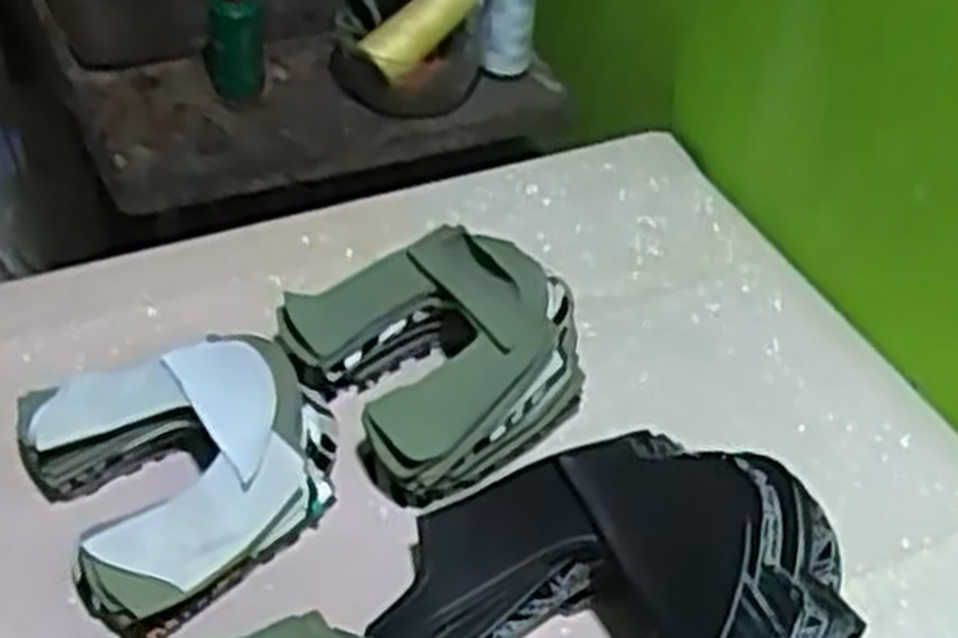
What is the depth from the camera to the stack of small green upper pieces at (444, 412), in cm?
75.2
